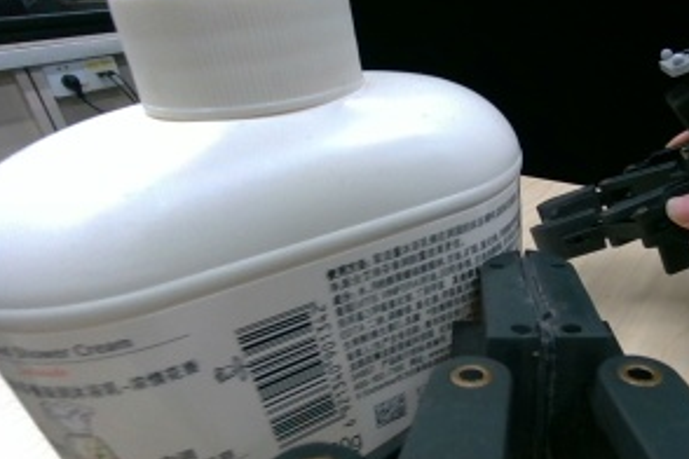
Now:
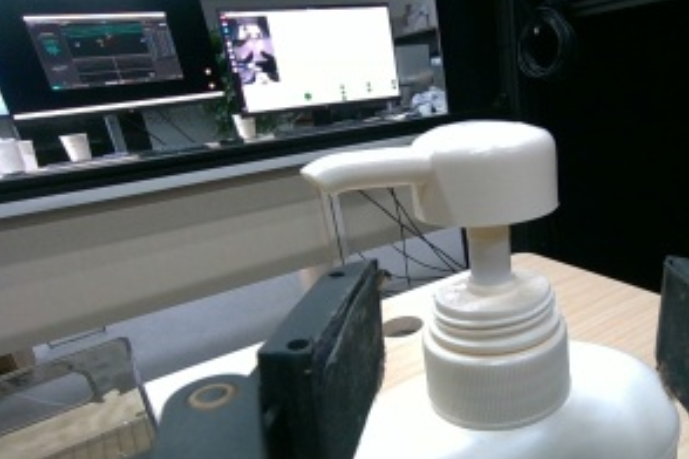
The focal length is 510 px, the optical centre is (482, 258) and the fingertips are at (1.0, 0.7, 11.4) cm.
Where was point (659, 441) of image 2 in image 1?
[487, 159]
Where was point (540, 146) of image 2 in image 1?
out of view
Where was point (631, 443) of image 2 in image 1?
[443, 155]
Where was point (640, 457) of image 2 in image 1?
[459, 175]
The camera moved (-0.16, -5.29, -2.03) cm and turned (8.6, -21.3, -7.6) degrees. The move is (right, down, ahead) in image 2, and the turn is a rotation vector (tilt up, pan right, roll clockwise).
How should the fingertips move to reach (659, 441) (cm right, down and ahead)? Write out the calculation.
Match in image 1: (487, 159)
Lens distortion: small
Without the rotation = (487, 159) rotated by (-8.6, 21.3, 7.6) degrees = (694, 248)
Shift in y = 248 - 441 = -193 px
Pixels from centre = 248 - 258 = -10 px
Depth = (focal length · move down - pixels from centre · move ahead) / shift = (510 · (-5.29) - (-10) · (-2.03)) / (-193) = (-2697.9 - 20.3) / (-193) = -2718.2 / (-193) = 14.1 cm
Right of the camera = (x - centre x) · depth / focal length = (659 - 482) · 14.1 / 510 = 4.9 cm
Down from the camera = (y - centre y) · depth / focal length = (441 - 258) · 14.1 / 510 = 5.1 cm
From the fingertips = (right, down, depth) - fingertips = (4.9, 5.1, 14.1) - (1.0, 0.7, 11.4) = (3.9, 4.4, 2.7) cm
Between the fingers? no
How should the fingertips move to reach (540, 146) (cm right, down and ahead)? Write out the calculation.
Match in image 1: out of view, so can't triangulate
Depth by eye ≈ 10.7 cm
Right of the camera = (x - centre x) · depth / focal length = (540 - 482) · 10.7 / 510 = 1.2 cm
Down from the camera = (y - centre y) · depth / focal length = (146 - 258) · 10.7 / 510 = -2.3 cm
From the fingertips = (right, down, depth) - fingertips = (1.2, -2.3, 10.7) - (1.0, 0.7, 11.4) = (0.2, -3.0, -0.7) cm
Between the fingers? no
